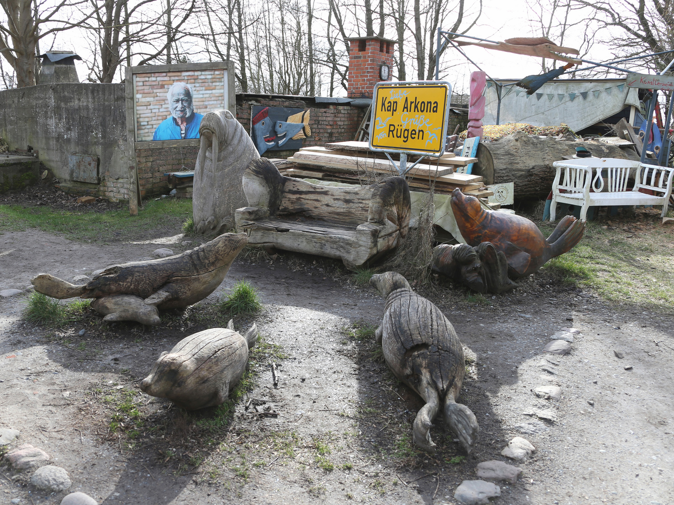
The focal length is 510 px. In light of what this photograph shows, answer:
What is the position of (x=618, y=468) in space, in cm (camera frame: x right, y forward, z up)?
(139, 252, -107)

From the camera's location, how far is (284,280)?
5.27 metres

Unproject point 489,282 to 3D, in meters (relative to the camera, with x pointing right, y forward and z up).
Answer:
(1.42, 4.75, -0.28)

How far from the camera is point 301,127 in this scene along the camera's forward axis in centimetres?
1159

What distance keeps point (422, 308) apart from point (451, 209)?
2395mm

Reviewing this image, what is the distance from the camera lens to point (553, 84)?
1340 cm

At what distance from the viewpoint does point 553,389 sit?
3.21 meters

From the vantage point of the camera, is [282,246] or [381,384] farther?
[282,246]

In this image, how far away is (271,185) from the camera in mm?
5920

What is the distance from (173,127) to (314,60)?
34.7 feet

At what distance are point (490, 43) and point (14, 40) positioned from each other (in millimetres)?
10893

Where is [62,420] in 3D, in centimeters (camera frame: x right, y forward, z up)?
(-144, 268, -88)

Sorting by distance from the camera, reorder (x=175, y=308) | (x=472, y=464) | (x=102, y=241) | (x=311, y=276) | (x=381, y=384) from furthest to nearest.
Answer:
(x=102, y=241) → (x=311, y=276) → (x=175, y=308) → (x=381, y=384) → (x=472, y=464)

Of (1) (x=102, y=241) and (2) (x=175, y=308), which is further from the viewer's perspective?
(1) (x=102, y=241)

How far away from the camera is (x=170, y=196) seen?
9437mm

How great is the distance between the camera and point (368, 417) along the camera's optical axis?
289cm

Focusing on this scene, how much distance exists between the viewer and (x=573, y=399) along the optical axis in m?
3.14

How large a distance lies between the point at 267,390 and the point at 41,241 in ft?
16.1

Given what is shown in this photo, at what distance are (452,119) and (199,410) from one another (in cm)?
1309

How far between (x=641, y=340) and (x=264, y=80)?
52.7ft

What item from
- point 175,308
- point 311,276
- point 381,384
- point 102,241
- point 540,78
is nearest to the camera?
point 381,384

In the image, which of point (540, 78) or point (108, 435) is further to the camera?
point (540, 78)

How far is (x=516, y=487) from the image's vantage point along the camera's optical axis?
2.38 metres
